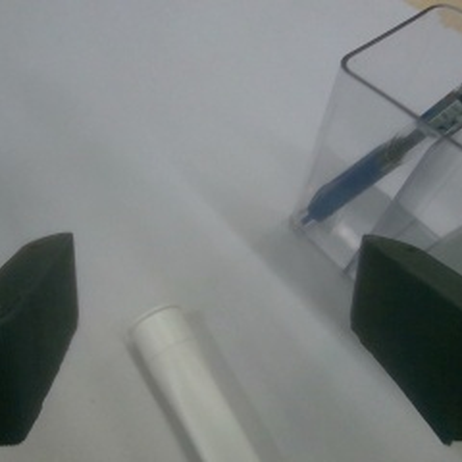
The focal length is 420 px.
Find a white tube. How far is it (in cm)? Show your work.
Position in the image: (164, 341)
Endpoints: (169, 405), (214, 380)
Apparent size = sqrt((214 - 169)**2 + (405 - 380)**2) = 51 px
Real size ~ 2.1 cm
Depth = focal length * real size / apparent size = 420 * 2.1 / 51 = 17.3 cm
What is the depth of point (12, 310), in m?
0.067
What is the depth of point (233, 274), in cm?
21.6
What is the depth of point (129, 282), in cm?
21.6
